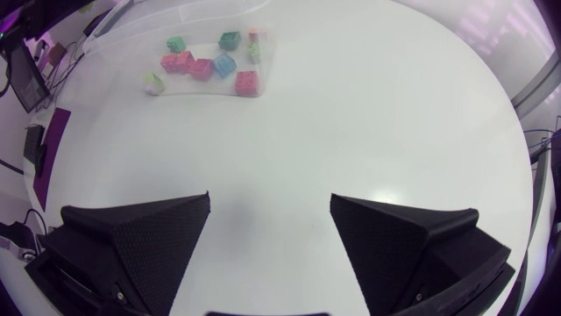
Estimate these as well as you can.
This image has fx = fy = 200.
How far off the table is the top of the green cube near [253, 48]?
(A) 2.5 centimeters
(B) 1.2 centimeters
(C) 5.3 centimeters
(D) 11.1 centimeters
D
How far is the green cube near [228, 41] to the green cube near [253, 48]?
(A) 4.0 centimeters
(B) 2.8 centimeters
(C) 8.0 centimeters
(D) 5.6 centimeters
B
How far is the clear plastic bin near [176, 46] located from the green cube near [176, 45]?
0.3 centimeters
